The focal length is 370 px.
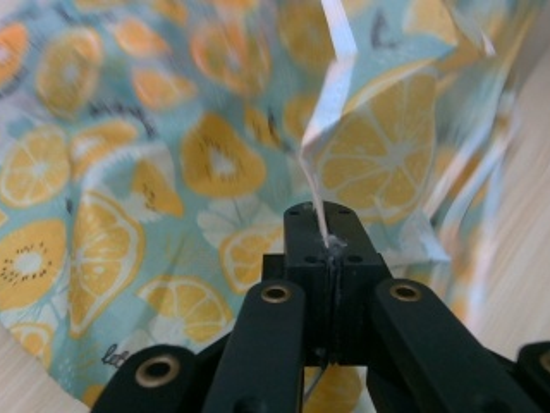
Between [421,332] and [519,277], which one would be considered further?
[519,277]

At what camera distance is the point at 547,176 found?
0.668ft

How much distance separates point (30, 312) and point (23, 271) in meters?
0.025

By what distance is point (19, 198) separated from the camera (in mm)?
216

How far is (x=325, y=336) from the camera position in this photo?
0.273 feet

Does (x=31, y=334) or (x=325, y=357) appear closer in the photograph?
(x=325, y=357)

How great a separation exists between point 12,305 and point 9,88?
135mm

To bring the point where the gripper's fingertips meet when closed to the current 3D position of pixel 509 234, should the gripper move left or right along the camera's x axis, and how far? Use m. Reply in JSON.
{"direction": "right", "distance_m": 0.108}

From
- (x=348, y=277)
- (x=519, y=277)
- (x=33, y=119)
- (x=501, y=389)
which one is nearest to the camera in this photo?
(x=501, y=389)

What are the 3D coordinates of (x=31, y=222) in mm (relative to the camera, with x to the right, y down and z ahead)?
(-133, 9, 208)

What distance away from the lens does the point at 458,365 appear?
2.07 inches

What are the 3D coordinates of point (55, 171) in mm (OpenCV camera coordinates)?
(-125, -20, 217)

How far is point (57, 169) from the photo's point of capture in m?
0.216

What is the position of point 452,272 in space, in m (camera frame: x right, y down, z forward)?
(0.088, 0.033, 0.181)

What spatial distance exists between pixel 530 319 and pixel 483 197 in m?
0.067

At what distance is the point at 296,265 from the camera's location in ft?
0.266

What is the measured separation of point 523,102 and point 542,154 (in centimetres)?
4.2

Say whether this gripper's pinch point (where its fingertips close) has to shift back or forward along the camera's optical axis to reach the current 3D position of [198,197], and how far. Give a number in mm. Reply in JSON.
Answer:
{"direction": "forward", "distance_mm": 77}

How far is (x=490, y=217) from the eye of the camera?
19.4 centimetres

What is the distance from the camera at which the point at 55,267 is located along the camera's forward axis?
193 mm

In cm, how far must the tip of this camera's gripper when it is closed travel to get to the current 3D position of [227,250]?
7.8

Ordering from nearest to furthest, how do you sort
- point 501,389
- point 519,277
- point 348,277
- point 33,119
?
point 501,389 < point 348,277 < point 519,277 < point 33,119

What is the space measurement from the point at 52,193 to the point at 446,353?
21.9 centimetres

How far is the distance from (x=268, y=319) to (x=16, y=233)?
0.655ft

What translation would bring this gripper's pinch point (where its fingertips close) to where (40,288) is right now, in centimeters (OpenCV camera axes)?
(-13.1, 3.9, 7.9)

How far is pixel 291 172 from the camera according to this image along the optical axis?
0.656 ft

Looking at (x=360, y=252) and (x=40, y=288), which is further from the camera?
(x=40, y=288)
